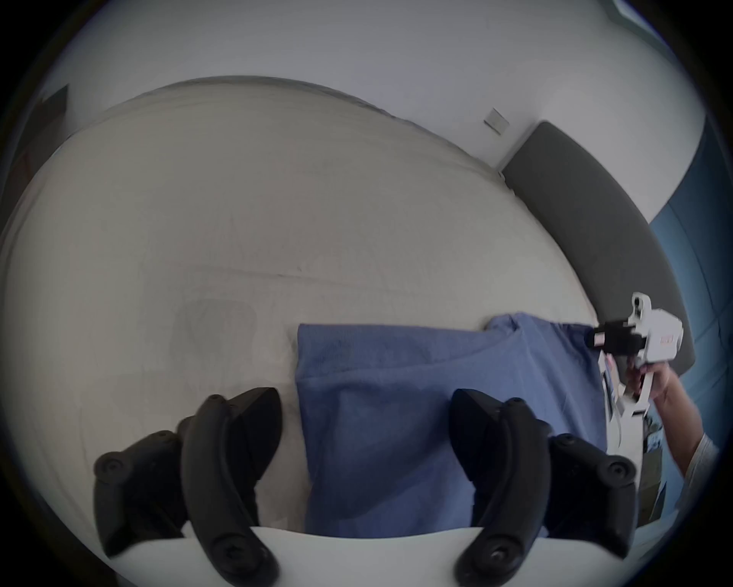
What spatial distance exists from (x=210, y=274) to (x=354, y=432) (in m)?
0.123

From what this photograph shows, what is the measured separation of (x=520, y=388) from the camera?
158mm

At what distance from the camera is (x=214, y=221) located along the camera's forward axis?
134mm

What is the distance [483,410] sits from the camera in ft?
0.234

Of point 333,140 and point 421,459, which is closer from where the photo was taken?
point 421,459

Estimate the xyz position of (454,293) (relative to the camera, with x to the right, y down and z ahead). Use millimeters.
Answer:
(86, -1, 200)

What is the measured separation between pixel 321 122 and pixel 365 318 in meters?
0.396

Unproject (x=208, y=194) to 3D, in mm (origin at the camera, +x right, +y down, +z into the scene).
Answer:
(-138, -87, 144)

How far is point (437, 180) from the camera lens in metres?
0.363

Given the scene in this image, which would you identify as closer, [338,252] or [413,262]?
[338,252]

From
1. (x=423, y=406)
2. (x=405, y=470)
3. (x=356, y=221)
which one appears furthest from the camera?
(x=356, y=221)

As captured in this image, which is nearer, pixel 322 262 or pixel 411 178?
pixel 322 262

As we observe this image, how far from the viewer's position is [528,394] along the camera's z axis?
16.3cm

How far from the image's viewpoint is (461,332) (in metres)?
0.157

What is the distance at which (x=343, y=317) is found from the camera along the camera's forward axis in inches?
5.50

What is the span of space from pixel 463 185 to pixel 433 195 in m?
0.195

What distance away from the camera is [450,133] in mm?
800

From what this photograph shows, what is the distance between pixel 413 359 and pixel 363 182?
8.45 inches

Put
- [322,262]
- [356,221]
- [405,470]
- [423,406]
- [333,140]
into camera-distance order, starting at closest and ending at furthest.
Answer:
[405,470], [423,406], [322,262], [356,221], [333,140]

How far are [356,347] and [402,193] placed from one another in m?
0.225

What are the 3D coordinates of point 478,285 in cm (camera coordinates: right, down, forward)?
(12.8, -1.0, 22.7)

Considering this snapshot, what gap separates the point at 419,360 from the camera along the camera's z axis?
0.416 feet

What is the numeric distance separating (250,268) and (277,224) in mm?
47
